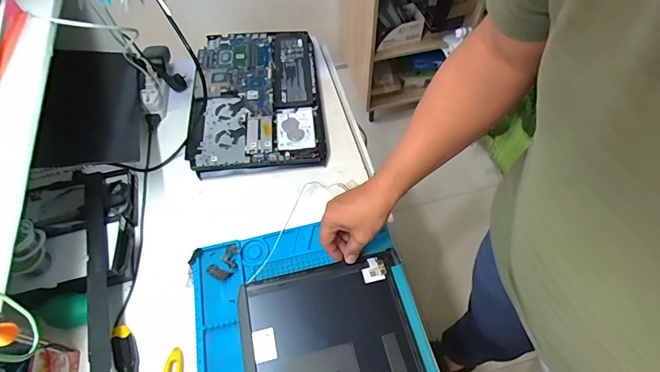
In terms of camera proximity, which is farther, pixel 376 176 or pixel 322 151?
pixel 322 151

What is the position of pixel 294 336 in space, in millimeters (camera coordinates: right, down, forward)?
(-52, 216, 558)

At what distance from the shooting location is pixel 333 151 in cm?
73.8

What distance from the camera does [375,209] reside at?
0.534 metres

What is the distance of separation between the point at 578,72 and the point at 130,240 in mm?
622

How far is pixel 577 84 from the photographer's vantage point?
24.3cm

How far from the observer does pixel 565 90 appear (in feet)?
0.836

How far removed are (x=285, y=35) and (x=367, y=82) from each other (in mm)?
719

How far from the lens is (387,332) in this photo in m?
0.557

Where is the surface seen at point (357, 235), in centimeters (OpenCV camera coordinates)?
(3.9, 7.0, 54.9)

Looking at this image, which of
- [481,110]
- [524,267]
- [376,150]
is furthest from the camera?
[376,150]

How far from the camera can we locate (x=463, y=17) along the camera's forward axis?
143.3cm

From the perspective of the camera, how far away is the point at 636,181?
22.2cm

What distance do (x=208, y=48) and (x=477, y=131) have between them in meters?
0.684

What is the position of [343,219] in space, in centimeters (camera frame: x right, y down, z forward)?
(1.9, 4.7, 54.5)

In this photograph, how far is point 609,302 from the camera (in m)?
0.268

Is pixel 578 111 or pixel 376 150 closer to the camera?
pixel 578 111

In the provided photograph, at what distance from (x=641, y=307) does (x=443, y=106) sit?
292 millimetres

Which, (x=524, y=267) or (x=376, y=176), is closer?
(x=524, y=267)

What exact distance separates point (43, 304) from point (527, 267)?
25.56 inches

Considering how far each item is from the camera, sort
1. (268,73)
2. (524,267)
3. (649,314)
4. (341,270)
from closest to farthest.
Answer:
(649,314) → (524,267) → (341,270) → (268,73)

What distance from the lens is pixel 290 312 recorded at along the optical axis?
577 millimetres

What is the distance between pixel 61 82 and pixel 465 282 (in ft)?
4.540
